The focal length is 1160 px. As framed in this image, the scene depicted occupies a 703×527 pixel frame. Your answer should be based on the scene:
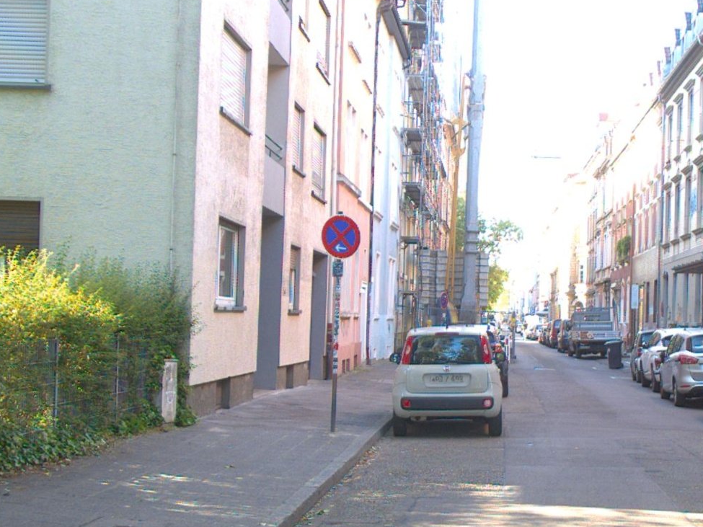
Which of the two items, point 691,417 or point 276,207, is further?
point 276,207

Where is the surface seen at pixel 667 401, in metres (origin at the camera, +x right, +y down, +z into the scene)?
(6.90, 2.89, 24.86)

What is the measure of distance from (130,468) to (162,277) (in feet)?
16.7

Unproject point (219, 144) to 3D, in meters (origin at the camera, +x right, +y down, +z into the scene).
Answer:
(-1.89, -1.63, 17.18)

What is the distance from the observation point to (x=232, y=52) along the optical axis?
18398 millimetres

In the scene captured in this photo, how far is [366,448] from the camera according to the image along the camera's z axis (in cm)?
1449

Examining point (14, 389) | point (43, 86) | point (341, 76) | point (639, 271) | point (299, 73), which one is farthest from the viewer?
point (639, 271)

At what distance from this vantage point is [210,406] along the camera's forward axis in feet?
56.7

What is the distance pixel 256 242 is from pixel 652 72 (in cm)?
4678

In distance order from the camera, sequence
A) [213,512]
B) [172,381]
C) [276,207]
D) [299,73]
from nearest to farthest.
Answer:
[213,512]
[172,381]
[276,207]
[299,73]

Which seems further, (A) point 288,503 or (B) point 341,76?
(B) point 341,76

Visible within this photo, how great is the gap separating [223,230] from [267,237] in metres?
2.57

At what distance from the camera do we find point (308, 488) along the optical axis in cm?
1057

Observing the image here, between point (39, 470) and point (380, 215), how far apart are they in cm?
2960

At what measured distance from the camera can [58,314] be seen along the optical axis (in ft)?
37.9

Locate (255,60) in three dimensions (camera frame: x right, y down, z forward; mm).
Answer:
(-1563, -3184, 19553)

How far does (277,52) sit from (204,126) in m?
6.01

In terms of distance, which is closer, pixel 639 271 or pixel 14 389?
pixel 14 389

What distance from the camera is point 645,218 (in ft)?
206

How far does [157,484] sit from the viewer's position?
10373mm

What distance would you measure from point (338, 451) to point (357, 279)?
21744mm

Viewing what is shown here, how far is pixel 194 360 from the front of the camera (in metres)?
16.0

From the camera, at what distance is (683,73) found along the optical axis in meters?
48.7
